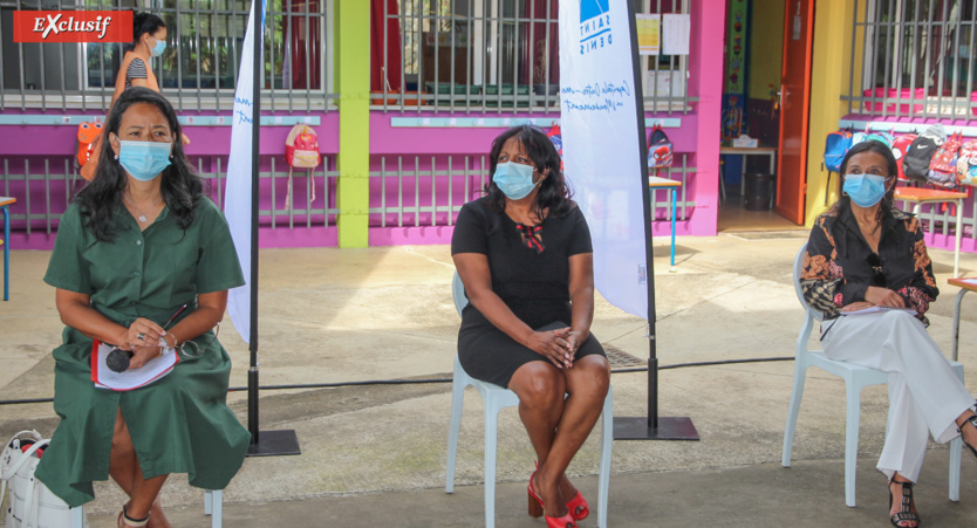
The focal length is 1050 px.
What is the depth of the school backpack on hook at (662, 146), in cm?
827.3
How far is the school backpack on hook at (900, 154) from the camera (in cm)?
800.8
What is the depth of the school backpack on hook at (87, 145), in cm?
717.8
